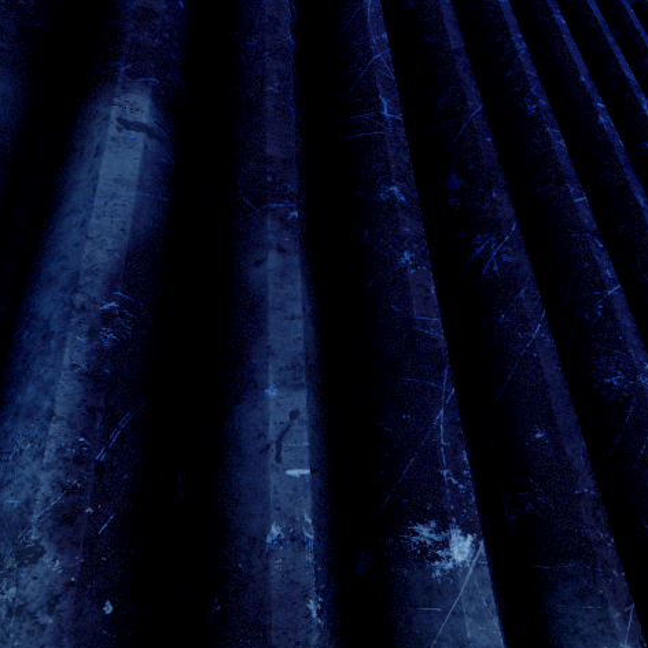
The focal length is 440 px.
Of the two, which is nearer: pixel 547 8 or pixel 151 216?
pixel 151 216

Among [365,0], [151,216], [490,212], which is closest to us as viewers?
[151,216]

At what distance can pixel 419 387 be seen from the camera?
1.39m

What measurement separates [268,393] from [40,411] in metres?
0.53

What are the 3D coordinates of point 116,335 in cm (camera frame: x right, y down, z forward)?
(-51, 3, 104)

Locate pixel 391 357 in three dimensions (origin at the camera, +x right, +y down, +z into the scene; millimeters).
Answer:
(210, 102, 1443)

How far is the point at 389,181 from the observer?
65.7 inches

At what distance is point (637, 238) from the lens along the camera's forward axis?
232 cm

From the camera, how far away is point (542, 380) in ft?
5.28

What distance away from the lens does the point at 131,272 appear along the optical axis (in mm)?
1125

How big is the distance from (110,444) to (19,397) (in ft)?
0.80

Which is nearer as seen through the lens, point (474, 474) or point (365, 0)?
point (474, 474)

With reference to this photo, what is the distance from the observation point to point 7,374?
1.01 metres

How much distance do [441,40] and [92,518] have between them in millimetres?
2574

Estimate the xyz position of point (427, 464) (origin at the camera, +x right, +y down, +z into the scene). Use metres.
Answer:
(0.29, 0.39, 1.31)

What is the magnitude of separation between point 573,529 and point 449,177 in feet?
4.57

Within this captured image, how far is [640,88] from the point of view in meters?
3.01

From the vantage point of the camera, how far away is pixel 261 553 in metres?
1.03

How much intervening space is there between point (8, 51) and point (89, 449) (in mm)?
1265

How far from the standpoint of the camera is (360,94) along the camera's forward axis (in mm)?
1865

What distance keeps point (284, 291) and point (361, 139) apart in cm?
87

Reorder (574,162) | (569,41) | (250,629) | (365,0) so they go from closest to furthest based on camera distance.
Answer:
(250,629) → (365,0) → (574,162) → (569,41)

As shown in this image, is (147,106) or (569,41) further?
(569,41)
